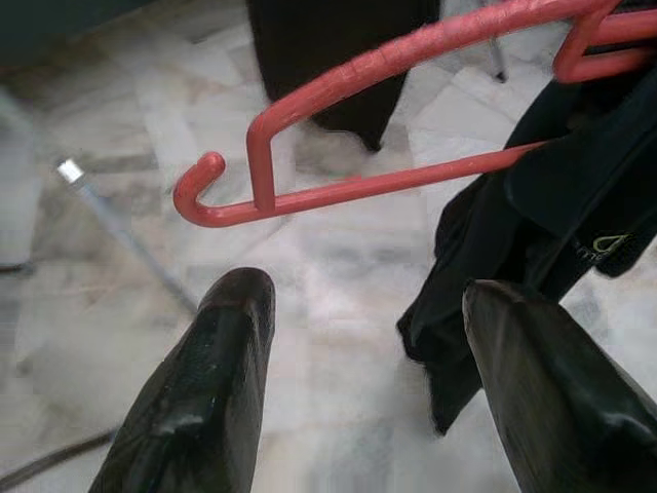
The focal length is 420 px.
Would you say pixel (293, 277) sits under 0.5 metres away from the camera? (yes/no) No.
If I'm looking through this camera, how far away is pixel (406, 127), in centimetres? 113.4 centimetres.
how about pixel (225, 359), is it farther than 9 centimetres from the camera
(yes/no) No.
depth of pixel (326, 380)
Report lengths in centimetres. 78.5 centimetres.
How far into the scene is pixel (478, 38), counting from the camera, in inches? 5.4 inches.
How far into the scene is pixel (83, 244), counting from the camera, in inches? 37.5 inches.
